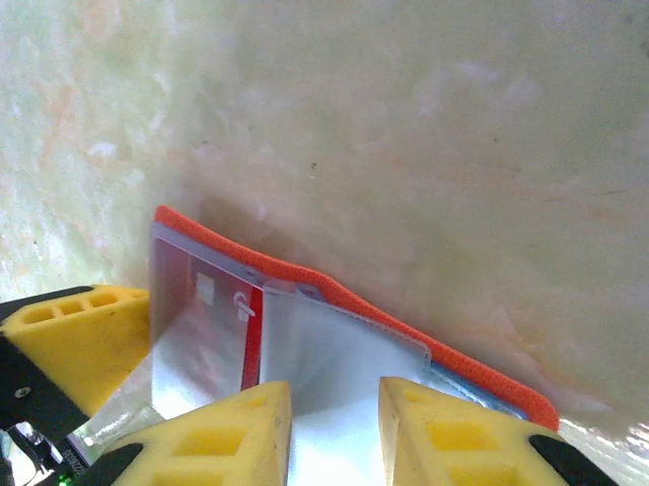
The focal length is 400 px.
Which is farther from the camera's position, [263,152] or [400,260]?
[263,152]

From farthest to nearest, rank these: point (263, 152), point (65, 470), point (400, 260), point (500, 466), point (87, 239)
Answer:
point (65, 470), point (87, 239), point (263, 152), point (400, 260), point (500, 466)

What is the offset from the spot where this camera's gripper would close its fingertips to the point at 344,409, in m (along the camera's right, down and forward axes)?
(0.003, 0.013, 0.024)

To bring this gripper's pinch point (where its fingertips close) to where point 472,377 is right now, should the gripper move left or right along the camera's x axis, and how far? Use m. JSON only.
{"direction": "right", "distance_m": 0.034}

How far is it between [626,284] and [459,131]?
1.82 inches

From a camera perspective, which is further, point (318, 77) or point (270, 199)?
point (270, 199)

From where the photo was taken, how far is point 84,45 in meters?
0.180

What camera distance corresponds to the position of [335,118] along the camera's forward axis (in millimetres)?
109

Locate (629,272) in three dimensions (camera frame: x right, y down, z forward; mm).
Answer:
(59, 6, 77)

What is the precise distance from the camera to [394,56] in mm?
95

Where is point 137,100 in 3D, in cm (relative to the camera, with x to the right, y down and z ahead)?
(-8.0, -6.0, 16.5)

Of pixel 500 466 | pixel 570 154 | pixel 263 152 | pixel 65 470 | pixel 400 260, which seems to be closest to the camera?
pixel 500 466

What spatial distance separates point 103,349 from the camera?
0.167 metres

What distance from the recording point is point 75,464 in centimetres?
35.0

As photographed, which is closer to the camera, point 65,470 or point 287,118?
point 287,118

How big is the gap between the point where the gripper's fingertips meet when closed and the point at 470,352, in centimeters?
3.7

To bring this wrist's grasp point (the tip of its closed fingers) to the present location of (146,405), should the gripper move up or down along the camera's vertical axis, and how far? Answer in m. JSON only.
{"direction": "down", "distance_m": 0.061}

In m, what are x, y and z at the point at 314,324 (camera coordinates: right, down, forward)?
(-0.004, 0.024, 0.116)

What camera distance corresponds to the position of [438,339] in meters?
0.105

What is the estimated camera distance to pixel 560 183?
0.080 m

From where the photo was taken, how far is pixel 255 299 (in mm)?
126

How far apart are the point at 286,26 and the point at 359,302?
8.2cm

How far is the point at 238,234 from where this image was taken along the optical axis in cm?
14.5

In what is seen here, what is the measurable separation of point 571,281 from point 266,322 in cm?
8.4

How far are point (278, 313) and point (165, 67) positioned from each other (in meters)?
0.103

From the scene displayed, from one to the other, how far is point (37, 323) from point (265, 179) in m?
0.104

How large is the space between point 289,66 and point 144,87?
0.079 metres
